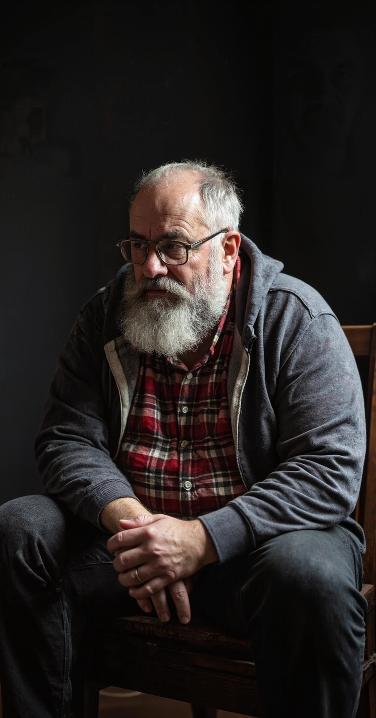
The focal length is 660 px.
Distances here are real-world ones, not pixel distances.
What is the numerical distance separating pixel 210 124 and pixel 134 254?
0.92 m

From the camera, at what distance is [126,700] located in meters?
2.03

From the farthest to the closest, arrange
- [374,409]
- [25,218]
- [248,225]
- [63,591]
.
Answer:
1. [248,225]
2. [25,218]
3. [374,409]
4. [63,591]

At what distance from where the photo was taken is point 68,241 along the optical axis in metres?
2.12

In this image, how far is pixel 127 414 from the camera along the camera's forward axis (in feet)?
5.31

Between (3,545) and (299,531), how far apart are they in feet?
1.96

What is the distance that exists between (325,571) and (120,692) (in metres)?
1.26

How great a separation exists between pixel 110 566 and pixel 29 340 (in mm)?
851

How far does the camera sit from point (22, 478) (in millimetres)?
2088

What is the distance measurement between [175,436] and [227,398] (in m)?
0.16

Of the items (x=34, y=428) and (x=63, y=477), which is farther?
(x=34, y=428)

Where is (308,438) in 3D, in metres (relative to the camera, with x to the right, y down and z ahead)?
(0.24, 0.16, 1.33)

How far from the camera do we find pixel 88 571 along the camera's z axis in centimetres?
143

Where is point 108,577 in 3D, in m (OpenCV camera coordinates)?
(-0.17, 0.47, 1.44)

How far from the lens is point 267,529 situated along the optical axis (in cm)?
125

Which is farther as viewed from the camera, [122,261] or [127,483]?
[122,261]

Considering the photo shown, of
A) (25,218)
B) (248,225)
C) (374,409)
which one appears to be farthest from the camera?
(248,225)

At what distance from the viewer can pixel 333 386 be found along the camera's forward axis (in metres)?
1.38

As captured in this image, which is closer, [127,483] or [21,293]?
[127,483]

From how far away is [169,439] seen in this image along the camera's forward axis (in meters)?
1.58

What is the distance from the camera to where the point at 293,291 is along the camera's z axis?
153cm

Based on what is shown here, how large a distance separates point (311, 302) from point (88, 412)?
59cm

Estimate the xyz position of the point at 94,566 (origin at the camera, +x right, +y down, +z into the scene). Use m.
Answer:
(-0.20, 0.45, 1.45)
